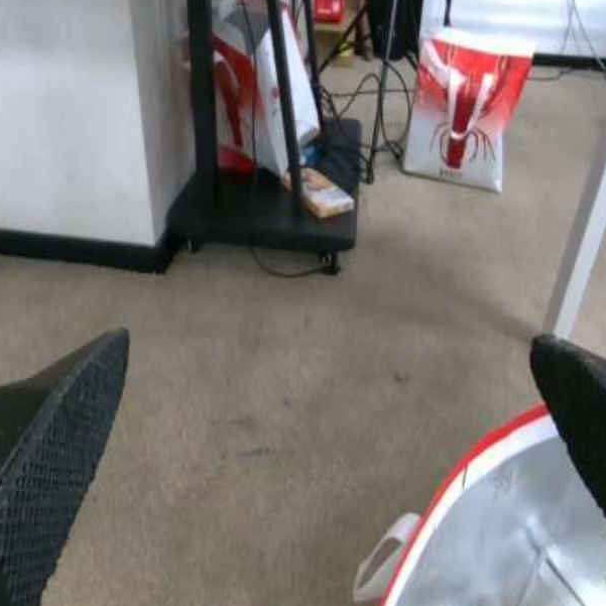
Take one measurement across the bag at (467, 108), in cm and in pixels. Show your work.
Real size ≈ 25.7 cm
Opposite edges: (415, 99), (510, 116)
Size in pixels = √((510 - 415)² + (116 - 99)²) = 97 px
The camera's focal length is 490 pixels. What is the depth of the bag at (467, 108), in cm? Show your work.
Distance = focal length · real size / size in pixels = 490 · 25.7 / 97 = 129.8 cm
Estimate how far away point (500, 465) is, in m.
0.323
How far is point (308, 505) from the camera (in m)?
0.660
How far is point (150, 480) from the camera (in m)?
0.676
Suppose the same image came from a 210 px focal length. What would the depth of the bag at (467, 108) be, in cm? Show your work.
Distance = focal length · real size / size in pixels = 210 · 25.7 / 97 = 55.6 cm
